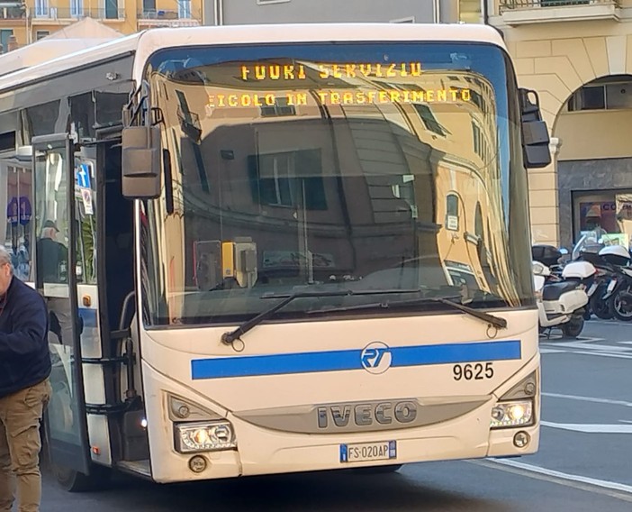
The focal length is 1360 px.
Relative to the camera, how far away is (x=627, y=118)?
3300 centimetres

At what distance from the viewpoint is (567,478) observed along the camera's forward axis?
370 inches

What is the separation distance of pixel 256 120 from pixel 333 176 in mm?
531

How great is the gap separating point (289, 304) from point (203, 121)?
3.63ft

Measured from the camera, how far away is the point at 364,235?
7613 millimetres

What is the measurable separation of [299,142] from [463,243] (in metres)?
1.10

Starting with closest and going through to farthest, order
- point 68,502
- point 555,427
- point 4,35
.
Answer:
1. point 68,502
2. point 555,427
3. point 4,35

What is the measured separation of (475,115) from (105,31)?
6.92 meters

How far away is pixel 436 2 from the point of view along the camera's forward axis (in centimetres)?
3272

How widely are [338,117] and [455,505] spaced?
102 inches

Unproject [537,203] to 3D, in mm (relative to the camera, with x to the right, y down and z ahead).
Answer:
(5004, -1192, 30844)

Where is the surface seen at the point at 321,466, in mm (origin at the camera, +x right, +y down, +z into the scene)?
(32, 1156, 7488)

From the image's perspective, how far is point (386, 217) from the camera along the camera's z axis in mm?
7672

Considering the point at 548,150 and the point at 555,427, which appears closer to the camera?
the point at 548,150

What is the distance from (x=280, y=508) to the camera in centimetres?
853

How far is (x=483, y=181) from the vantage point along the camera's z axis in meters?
7.84

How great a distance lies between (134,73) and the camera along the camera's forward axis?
7.55m

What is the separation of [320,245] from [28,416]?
1827mm

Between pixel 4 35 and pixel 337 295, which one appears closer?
pixel 337 295

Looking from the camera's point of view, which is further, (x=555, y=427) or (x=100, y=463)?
(x=555, y=427)

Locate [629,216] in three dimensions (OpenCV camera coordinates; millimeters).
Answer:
(7593, -948, 32969)

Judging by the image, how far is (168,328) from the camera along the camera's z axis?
735 cm

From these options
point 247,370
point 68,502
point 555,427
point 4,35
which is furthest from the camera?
point 4,35
